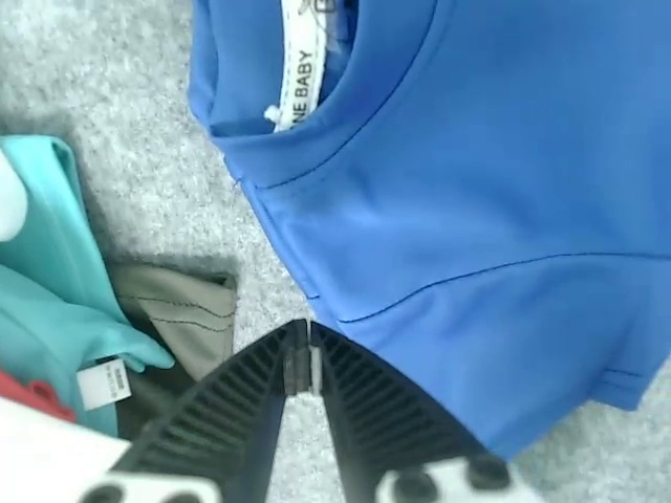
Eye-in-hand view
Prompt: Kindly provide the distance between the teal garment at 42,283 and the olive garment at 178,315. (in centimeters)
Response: 4.4 centimeters

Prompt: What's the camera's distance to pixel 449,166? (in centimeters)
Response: 15.3 centimeters

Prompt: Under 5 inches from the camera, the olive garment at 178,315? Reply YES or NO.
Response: NO

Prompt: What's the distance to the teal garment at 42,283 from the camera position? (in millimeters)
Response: 156 millimeters

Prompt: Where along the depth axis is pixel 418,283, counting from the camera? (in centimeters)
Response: 16.8 centimeters

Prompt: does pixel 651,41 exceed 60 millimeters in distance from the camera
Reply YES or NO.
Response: YES

